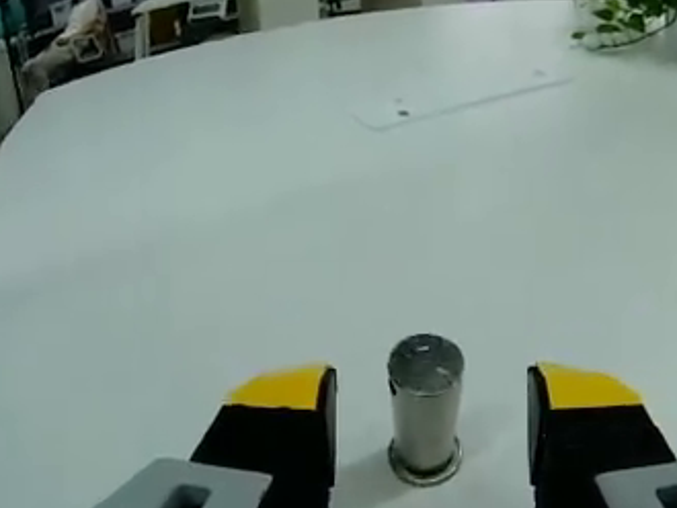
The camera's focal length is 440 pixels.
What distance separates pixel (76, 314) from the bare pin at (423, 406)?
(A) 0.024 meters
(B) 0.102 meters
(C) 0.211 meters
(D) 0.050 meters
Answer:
C
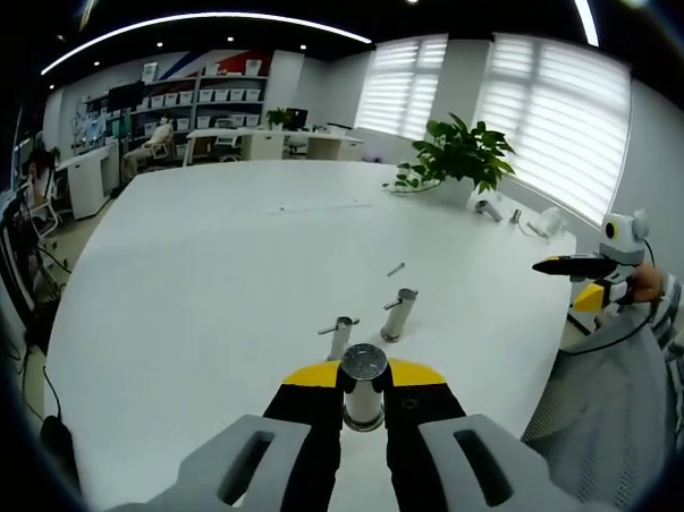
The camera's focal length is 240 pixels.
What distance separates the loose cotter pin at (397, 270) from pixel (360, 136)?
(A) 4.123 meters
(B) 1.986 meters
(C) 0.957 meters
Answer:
A
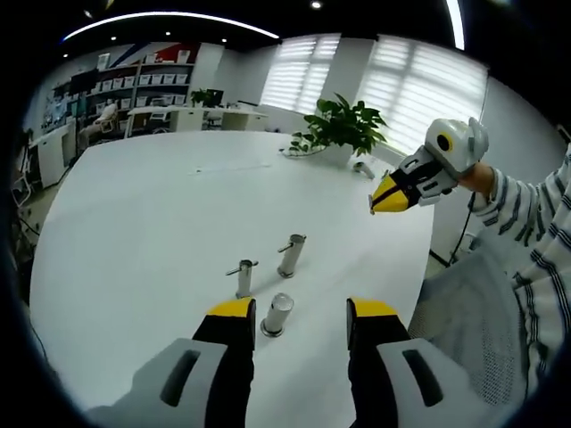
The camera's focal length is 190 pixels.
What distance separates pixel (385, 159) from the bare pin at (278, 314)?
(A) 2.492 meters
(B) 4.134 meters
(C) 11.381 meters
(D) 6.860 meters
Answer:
A
